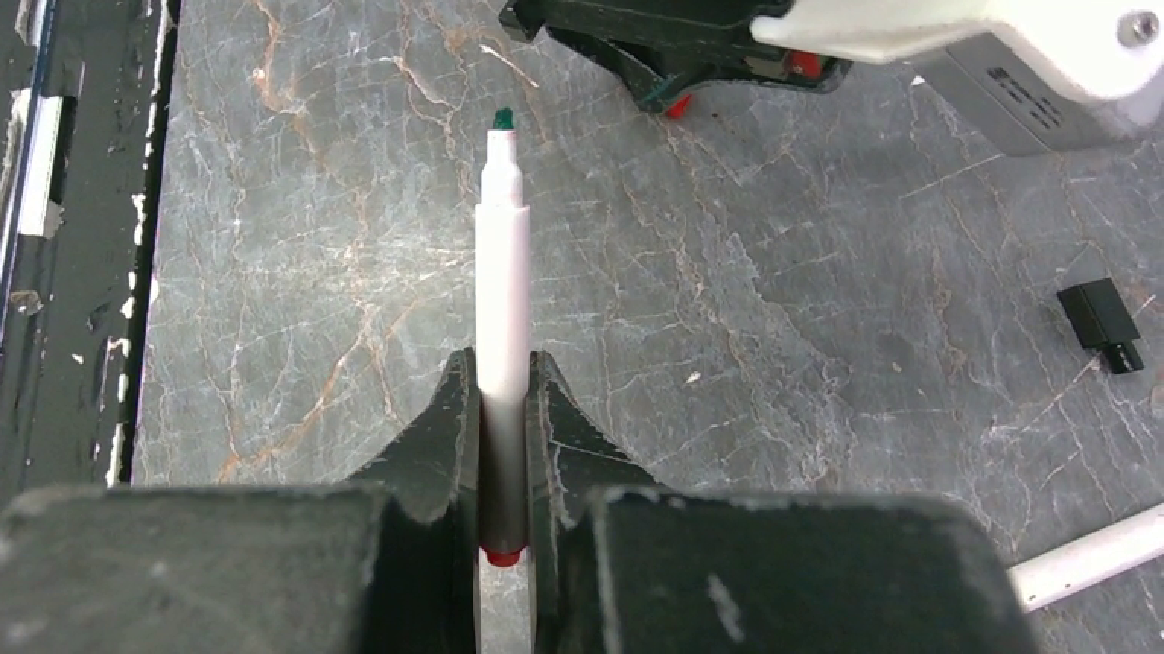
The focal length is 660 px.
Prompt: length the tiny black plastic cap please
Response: I'd put the tiny black plastic cap at 1.3 inches.

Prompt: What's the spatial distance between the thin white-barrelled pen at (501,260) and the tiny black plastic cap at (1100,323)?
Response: That's roughly 9.6 inches.

